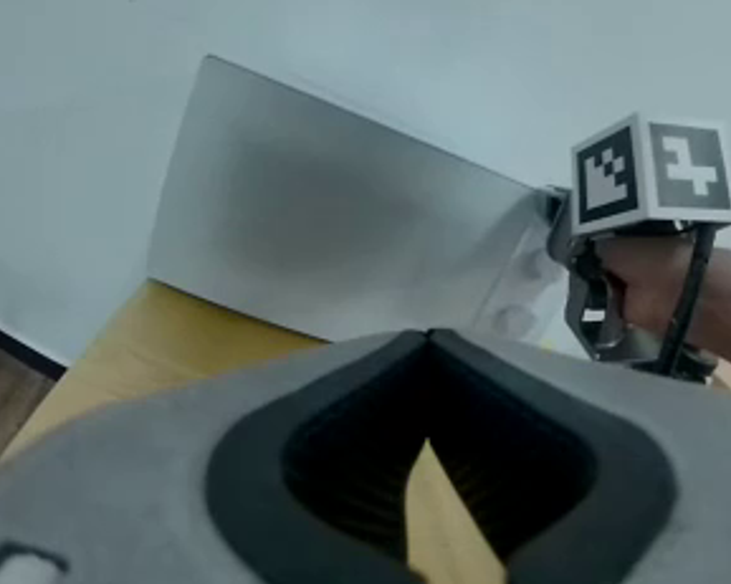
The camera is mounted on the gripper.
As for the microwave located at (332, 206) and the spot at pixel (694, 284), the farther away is the microwave located at (332, 206).
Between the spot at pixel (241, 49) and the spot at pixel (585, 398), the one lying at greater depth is the spot at pixel (241, 49).
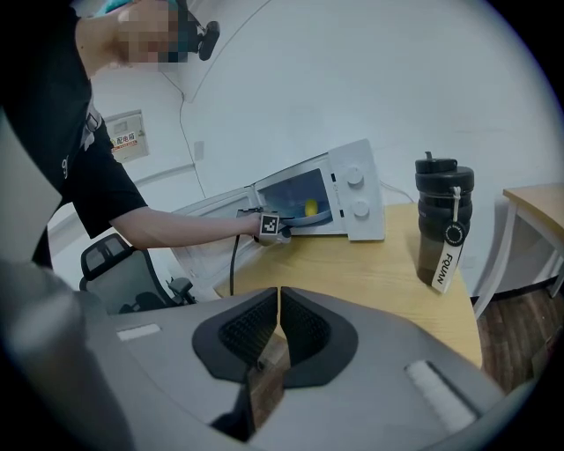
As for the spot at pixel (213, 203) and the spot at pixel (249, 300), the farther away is the spot at pixel (213, 203).
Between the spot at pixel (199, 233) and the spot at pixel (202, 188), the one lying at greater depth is the spot at pixel (202, 188).
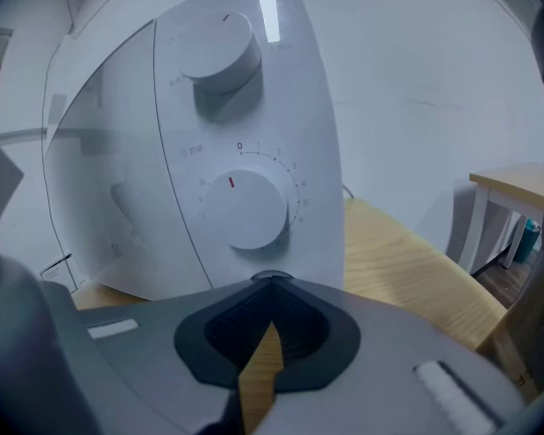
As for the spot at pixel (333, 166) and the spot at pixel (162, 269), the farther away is the spot at pixel (162, 269).
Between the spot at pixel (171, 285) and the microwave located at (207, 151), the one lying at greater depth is the spot at pixel (171, 285).
